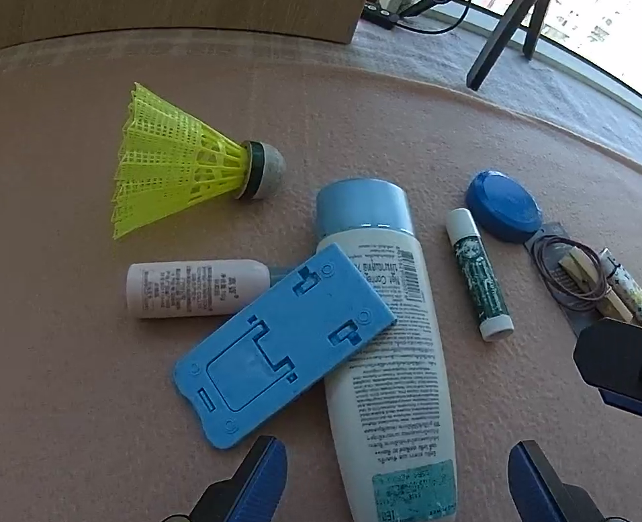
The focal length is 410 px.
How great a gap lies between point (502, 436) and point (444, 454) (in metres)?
0.050

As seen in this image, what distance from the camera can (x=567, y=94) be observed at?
415 mm

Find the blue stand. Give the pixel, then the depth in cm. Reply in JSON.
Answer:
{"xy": [283, 339], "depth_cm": 13.9}

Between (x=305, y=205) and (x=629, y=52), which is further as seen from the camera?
(x=629, y=52)

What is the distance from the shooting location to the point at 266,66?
0.876 ft

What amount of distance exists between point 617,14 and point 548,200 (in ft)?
1.447

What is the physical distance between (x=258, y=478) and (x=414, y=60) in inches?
13.72

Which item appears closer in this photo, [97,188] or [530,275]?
[97,188]

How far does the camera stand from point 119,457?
12.3cm

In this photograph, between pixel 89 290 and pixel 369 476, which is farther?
pixel 89 290

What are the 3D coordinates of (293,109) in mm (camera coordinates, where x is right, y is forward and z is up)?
(-20, 244, 93)

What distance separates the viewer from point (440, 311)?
186 millimetres

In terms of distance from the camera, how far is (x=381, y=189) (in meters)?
0.181

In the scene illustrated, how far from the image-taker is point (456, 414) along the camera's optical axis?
0.521ft

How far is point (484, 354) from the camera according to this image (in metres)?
0.179

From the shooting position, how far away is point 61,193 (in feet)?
0.580

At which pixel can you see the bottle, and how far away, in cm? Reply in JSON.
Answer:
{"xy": [390, 359], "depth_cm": 13.8}

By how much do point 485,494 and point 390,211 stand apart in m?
0.127

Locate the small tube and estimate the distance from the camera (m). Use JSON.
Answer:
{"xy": [195, 289], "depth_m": 0.146}

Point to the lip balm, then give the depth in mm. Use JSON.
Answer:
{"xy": [479, 275], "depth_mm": 187}

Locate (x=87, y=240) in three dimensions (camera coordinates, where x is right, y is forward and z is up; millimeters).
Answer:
(-106, 166, 13)
